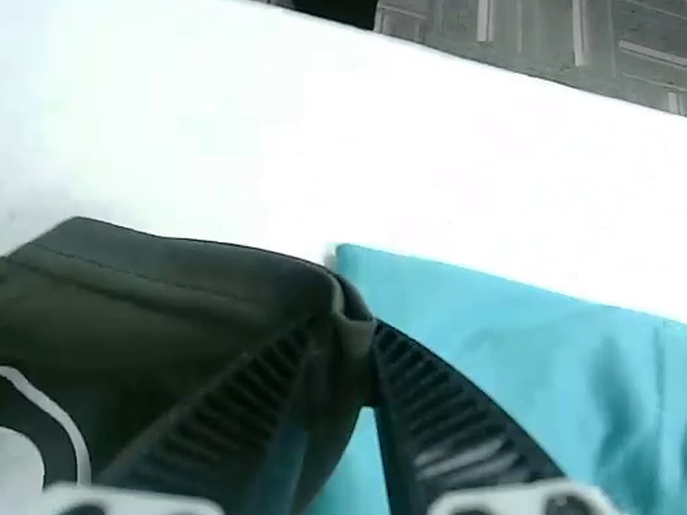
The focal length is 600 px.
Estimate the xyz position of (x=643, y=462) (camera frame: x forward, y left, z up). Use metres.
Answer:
(0.232, -0.118, -0.081)

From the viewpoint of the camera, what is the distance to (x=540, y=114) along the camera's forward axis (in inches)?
12.90

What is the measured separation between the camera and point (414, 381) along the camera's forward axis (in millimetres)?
109

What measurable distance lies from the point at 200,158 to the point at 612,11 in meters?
1.410

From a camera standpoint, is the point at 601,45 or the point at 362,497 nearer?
the point at 362,497

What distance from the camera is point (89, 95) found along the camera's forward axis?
0.287m

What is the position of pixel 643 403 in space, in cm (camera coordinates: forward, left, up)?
(23.8, -12.2, -5.9)

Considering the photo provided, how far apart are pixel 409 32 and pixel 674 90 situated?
62.8 cm

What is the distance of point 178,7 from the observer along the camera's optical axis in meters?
0.312

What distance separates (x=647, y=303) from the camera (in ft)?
0.977

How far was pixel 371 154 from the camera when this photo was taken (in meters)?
0.301

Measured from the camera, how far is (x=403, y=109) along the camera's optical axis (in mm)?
314

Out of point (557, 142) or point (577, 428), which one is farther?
point (557, 142)

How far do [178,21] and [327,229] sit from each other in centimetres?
13.5

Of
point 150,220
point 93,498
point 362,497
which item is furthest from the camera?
point 150,220

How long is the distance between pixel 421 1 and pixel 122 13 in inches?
43.73

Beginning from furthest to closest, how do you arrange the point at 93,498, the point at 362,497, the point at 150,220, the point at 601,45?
the point at 601,45, the point at 150,220, the point at 362,497, the point at 93,498

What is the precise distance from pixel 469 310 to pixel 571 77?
1.192 meters

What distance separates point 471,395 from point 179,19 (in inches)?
10.82

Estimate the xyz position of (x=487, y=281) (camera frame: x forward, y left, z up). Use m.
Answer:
(0.267, -0.065, -0.011)

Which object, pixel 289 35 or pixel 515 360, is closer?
pixel 515 360

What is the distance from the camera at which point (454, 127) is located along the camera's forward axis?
0.315 meters

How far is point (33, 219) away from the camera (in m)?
0.262
